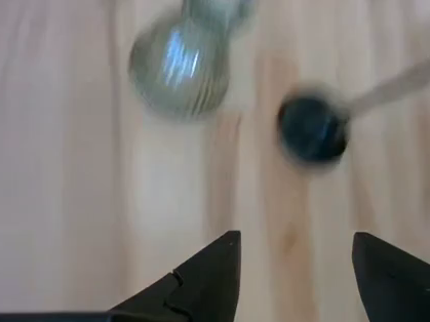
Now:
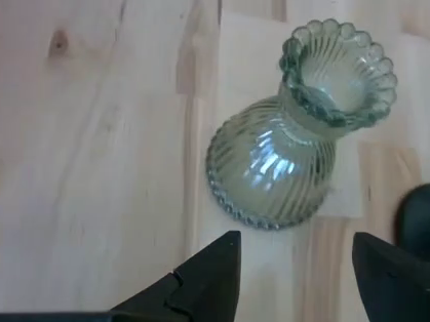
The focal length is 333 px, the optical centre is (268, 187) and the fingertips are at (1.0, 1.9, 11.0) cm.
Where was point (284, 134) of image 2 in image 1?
[190, 31]
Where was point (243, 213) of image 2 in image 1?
[161, 108]
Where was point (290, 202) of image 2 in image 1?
[197, 93]
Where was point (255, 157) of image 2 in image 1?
[167, 54]
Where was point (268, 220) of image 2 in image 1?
[181, 112]
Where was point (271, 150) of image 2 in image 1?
[179, 45]
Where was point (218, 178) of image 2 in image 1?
[138, 79]
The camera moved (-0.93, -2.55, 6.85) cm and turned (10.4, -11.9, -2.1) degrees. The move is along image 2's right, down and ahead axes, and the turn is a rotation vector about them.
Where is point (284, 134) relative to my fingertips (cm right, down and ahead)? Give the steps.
Same point in image 1: (190, 31)
Lens distortion: too large to triangulate
Estimated depth ≈ 13.6 cm
Right of the camera = (x − centre x) × depth / focal length = (284 − 268) × 13.6 / 333 = 0.7 cm
Down from the camera = (y − centre y) × depth / focal length = (134 − 187) × 13.6 / 333 = -2.2 cm
Offset = (right, down, depth) − fingertips = (0.7, -2.2, 13.6) − (1.0, 1.9, 11.0) = (-0.3, -4.1, 2.6) cm
Is that point where the fingertips would close? no
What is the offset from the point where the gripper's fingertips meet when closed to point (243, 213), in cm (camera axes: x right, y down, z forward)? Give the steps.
Same point in image 1: (161, 108)
Lens distortion: small
Corrected for the turn = (161, 108) rotated by (-10.4, 11.9, 2.1) degrees = (237, 170)
Parallax in y = 170 − 213 = -43 px
Pixels from centre = 170 − 187 = -17 px
Depth = (focal length × move down − pixels from centre × move ahead) / parallax = (333 × (-2.55) − (-17) × 6.85) / (-43) = (-849.15 − (-116.45)) / (-43) = -732.7 / (-43) = 17.0 cm
Right of the camera = (x − centre x) × depth / focal length = (243 − 268) × 17.0 / 333 = -1.3 cm
Down from the camera = (y − centre y) × depth / focal length = (213 − 187) × 17.0 / 333 = 1.3 cm
Offset = (right, down, depth) − fingertips = (-1.3, 1.3, 17.0) − (1.0, 1.9, 11.0) = (-2.3, -0.6, 6.0) cm
Is that point where the fingertips would close? no
